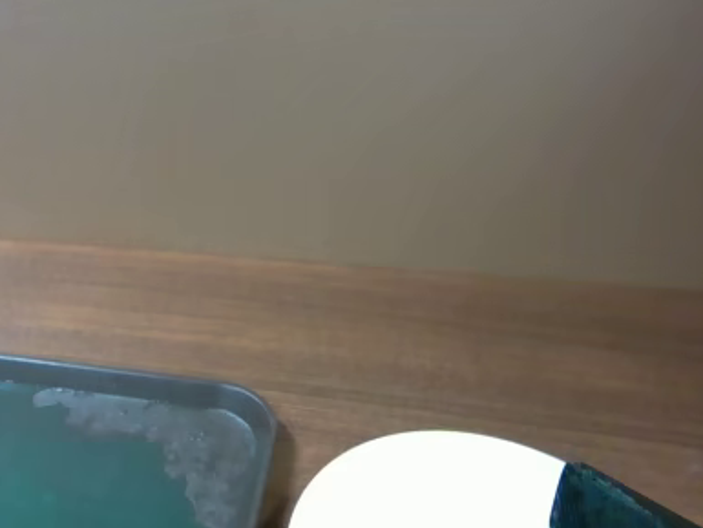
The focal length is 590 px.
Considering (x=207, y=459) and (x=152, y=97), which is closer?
(x=207, y=459)

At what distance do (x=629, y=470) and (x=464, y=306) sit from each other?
0.689ft

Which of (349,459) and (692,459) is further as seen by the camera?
(692,459)

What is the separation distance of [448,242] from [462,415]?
0.237 meters

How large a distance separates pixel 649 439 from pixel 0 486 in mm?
405

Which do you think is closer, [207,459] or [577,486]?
[577,486]

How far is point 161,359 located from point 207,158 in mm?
225

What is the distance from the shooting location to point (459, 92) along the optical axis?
0.552 metres

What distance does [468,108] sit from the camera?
0.558 metres

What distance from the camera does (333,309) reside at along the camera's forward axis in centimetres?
53.8

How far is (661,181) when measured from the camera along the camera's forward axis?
58.9 cm

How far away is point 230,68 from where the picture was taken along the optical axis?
0.540 m

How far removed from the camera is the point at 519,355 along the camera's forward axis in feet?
1.627

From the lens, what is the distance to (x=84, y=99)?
0.551 meters

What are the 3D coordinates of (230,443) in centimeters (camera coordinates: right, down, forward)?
(-7.6, 11.2, 36.2)

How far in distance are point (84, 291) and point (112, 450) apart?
22.6 cm

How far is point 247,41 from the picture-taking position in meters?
0.531

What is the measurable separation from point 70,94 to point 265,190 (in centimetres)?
21.4

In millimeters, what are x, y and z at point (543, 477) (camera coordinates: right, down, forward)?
(106, 120, 348)

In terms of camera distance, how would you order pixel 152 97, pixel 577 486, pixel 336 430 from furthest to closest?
pixel 152 97 → pixel 336 430 → pixel 577 486

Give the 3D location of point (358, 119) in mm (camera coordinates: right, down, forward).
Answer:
(5, -135, 561)

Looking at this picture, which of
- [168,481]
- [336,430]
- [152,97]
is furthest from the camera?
[152,97]

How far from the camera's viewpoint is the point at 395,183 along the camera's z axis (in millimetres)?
588
